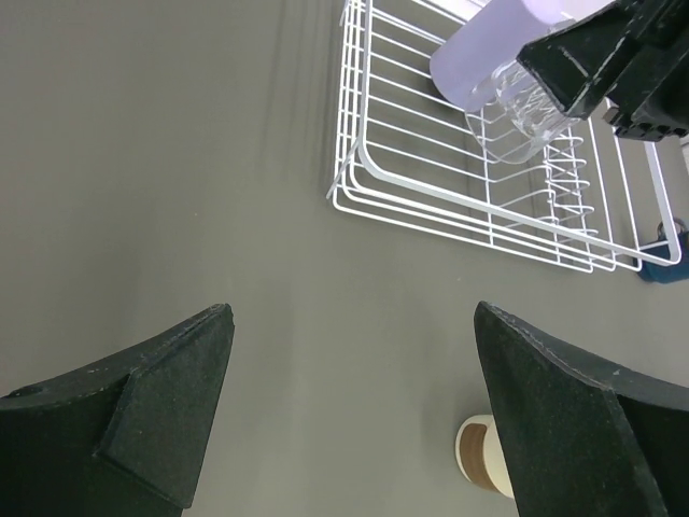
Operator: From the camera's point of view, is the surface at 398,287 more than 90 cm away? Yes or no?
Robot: no
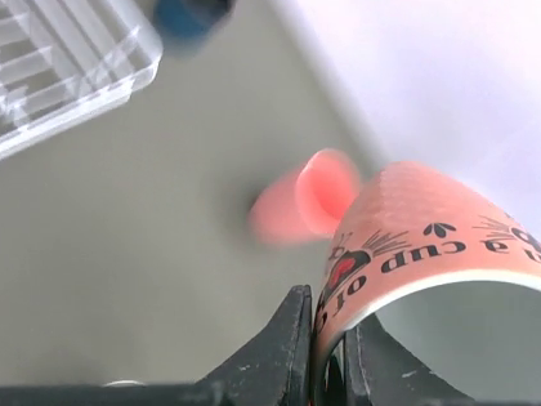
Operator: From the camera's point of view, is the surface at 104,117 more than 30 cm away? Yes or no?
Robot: yes
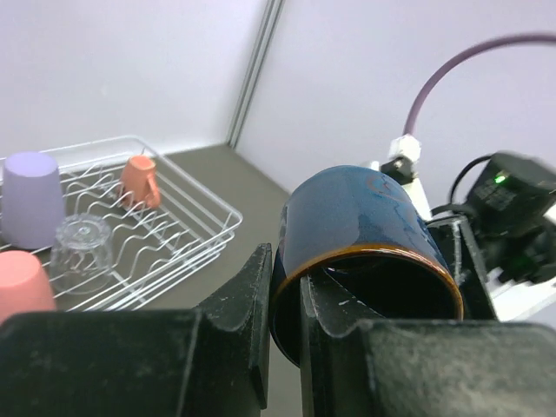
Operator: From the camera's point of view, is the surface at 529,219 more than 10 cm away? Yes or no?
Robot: yes
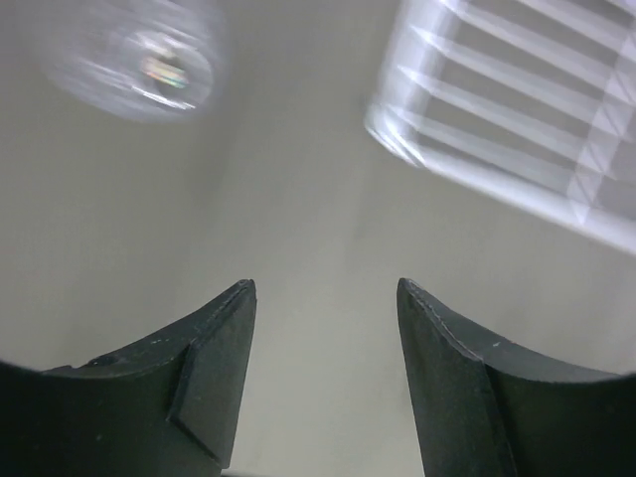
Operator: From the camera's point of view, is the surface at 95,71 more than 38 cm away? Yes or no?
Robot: no
